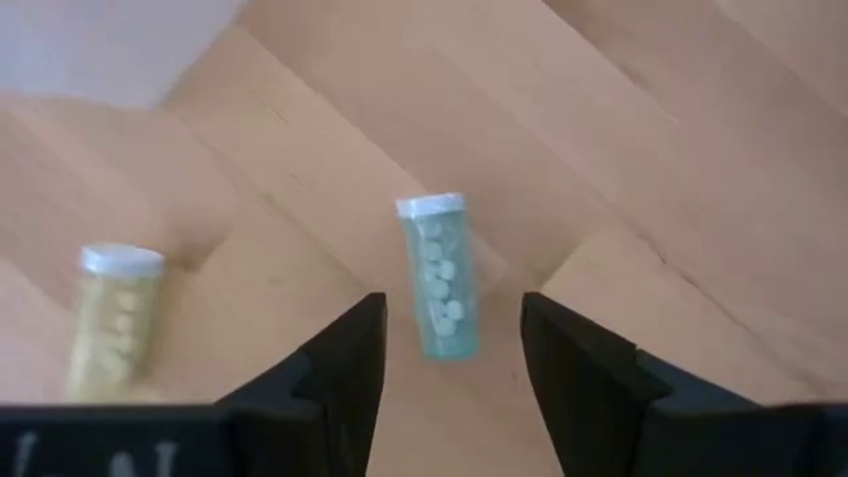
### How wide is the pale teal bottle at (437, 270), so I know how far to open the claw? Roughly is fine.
1 in.

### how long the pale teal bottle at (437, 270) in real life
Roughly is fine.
3 in.

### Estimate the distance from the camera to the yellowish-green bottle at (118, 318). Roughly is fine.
7 in.

